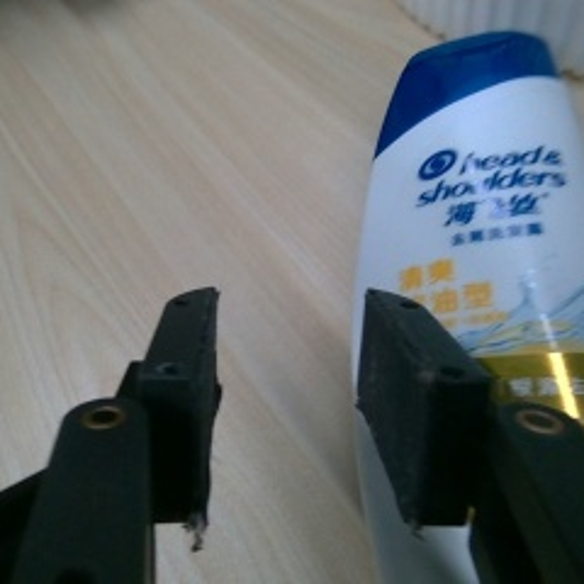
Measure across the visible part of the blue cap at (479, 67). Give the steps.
Physical size ≈ 4.5 cm
Endpoints: (389, 107), (541, 41)
Size in pixels = √((541 - 389)² + (107 - 41)²) = 166 px
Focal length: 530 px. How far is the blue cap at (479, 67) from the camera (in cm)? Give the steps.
Distance = focal length · physical size / size in pixels = 530 · 4.5 / 166 = 14.4 cm
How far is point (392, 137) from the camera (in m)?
0.147
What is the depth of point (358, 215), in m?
0.172
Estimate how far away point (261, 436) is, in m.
0.147
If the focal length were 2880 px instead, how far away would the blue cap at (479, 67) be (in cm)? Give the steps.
Distance = focal length · physical size / size in pixels = 2880 · 4.5 / 166 = 78.1 cm
